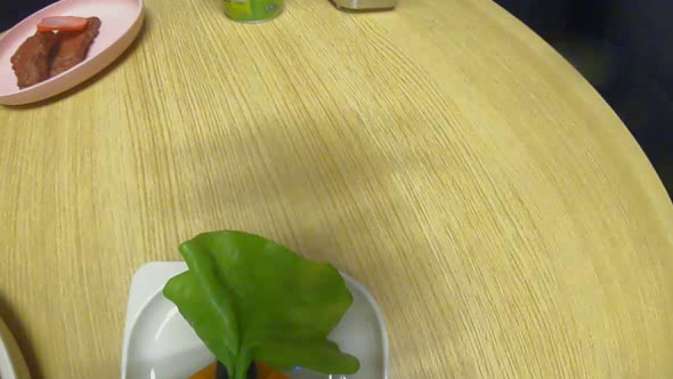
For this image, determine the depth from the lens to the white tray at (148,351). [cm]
16.5 cm
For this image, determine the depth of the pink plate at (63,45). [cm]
27.7 cm
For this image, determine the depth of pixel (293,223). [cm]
21.5 cm
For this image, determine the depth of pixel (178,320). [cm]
17.6 cm
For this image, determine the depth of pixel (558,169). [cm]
25.8 cm
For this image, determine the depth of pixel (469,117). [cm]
27.4 cm
